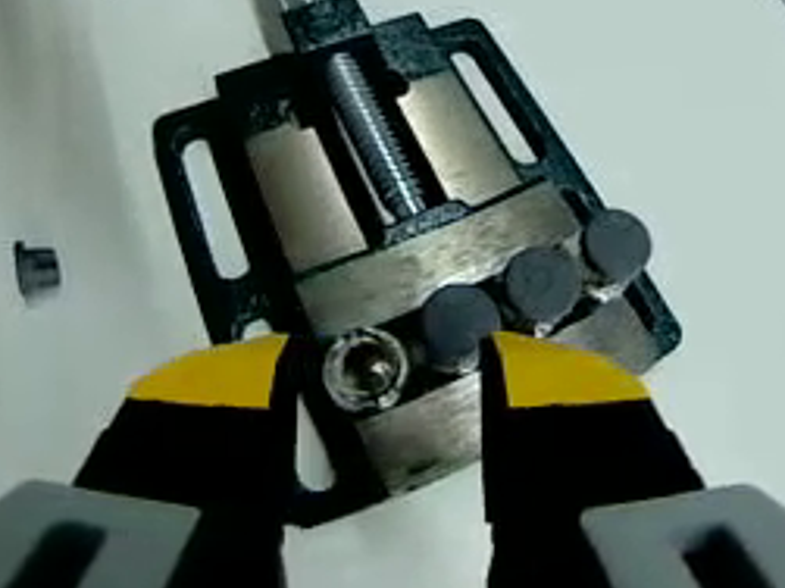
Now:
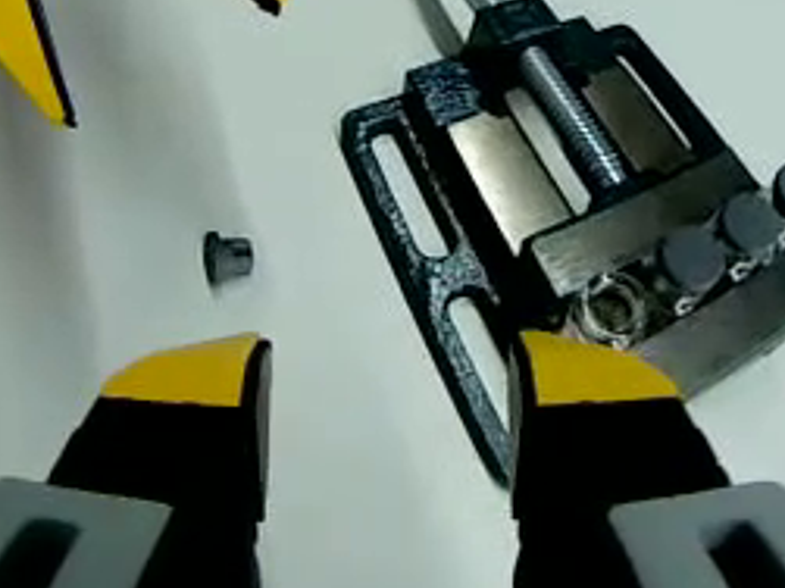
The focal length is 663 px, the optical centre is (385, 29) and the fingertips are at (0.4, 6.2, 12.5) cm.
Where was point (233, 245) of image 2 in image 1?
[37, 255]
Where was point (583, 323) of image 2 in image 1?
[335, 379]
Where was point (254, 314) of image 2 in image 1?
[66, 332]
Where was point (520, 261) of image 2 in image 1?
[292, 299]
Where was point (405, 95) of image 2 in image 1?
[214, 100]
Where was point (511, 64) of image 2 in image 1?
[317, 71]
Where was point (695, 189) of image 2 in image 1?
[498, 228]
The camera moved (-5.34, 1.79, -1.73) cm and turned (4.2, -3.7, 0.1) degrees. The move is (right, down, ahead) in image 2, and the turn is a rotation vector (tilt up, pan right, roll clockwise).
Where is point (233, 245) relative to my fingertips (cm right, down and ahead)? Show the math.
In image 1: (37, 255)
Lens distortion: too large to triangulate
Estimated depth ~ 21.0 cm
Right of the camera ~ -5.1 cm
Down from the camera ~ 7.2 cm
From the fingertips = (right, down, depth) - fingertips = (-5.1, 7.2, 21.0) - (0.4, 6.2, 12.5) = (-5.5, 1.0, 8.5) cm
Between the fingers? no
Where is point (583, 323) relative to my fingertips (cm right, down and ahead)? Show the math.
In image 1: (335, 379)
Lens distortion: too large to triangulate
Estimated depth ~ 15.3 cm
Right of the camera ~ 5.1 cm
Down from the camera ~ 7.6 cm
From the fingertips = (right, down, depth) - fingertips = (5.1, 7.6, 15.3) - (0.4, 6.2, 12.5) = (4.7, 1.4, 2.8) cm
Between the fingers? no
